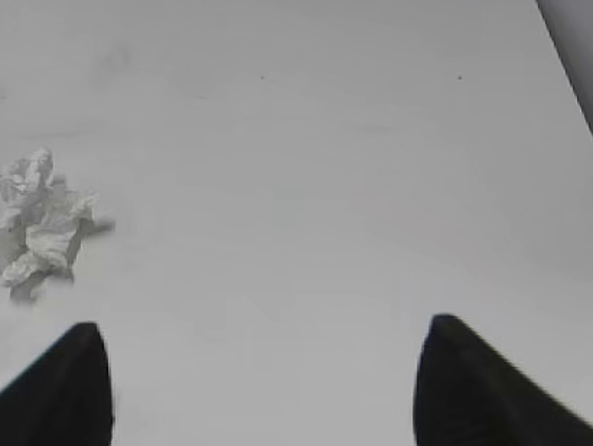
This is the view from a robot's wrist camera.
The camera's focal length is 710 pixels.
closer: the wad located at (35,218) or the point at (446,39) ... wad located at (35,218)
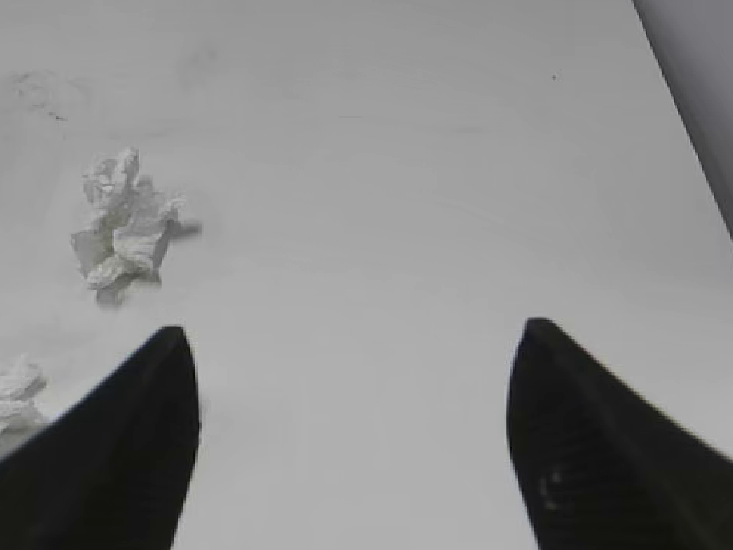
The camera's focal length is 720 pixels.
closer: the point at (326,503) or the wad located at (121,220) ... point at (326,503)
